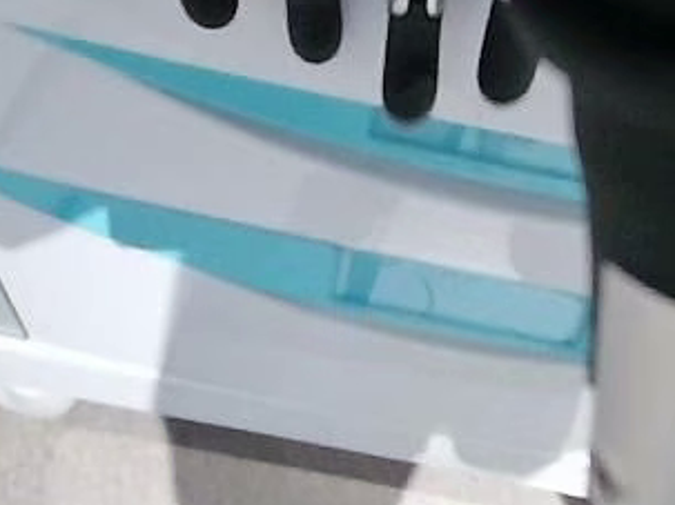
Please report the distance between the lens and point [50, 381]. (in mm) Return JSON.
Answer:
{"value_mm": 430}
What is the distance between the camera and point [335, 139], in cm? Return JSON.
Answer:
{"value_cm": 22.4}
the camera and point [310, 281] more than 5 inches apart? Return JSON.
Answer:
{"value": true}
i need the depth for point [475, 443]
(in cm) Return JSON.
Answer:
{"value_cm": 39.0}
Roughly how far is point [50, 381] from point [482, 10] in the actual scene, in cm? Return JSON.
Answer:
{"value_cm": 36.1}
